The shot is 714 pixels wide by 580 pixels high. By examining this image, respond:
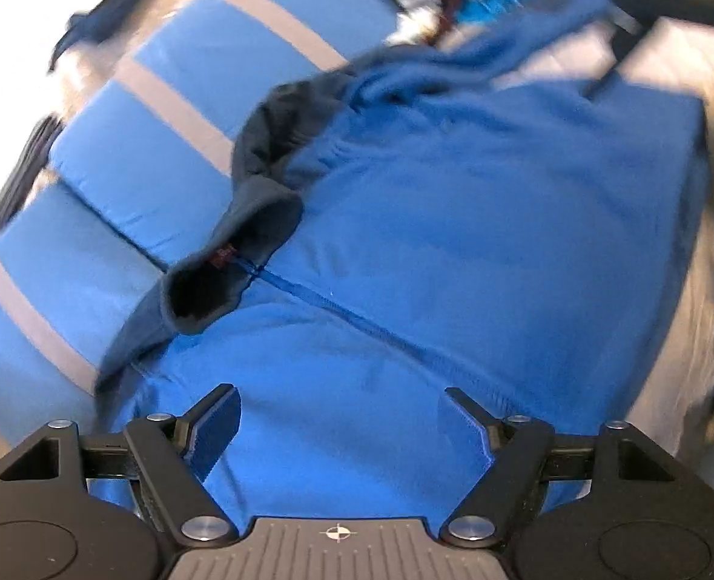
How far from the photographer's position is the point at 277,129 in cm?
58.2

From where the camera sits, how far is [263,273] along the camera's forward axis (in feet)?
1.725

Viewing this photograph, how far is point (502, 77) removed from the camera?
45.7cm

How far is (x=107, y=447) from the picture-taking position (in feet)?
0.274

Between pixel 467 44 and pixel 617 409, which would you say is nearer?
pixel 617 409

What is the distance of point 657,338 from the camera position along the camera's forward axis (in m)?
0.220

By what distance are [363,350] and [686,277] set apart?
0.228 m

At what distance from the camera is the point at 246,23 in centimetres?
61.0

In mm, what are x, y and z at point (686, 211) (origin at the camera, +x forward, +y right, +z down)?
(238, 219, -52)

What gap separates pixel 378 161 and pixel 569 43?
0.264 m

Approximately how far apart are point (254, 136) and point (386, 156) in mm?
204

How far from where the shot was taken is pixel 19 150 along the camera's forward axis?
0.757 meters

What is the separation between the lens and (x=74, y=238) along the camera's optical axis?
1.952 feet

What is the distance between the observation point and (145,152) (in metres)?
0.602

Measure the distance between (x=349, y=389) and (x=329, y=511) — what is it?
8.6 centimetres

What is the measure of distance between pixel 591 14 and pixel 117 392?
2.548 feet

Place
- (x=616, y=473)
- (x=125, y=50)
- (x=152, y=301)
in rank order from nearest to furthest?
(x=616, y=473) < (x=152, y=301) < (x=125, y=50)

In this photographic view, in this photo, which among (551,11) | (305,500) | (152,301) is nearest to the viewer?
(305,500)

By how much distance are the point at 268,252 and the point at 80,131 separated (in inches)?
15.38

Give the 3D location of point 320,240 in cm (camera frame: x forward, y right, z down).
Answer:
(47.0, -3.8, -5.2)

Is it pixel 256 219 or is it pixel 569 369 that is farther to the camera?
pixel 256 219

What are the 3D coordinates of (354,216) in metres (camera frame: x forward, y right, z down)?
(0.443, -0.002, -0.073)

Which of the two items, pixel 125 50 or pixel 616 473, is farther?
pixel 125 50
